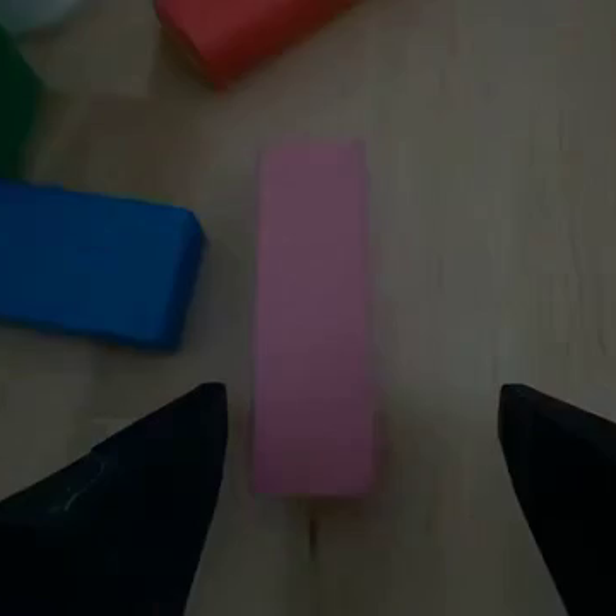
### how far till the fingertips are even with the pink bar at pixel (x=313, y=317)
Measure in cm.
around 0.8 cm

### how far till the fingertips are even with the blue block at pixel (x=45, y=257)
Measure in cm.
around 1.5 cm

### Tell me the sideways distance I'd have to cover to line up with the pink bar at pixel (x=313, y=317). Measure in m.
left 0.011 m

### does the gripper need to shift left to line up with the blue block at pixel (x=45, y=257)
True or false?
true

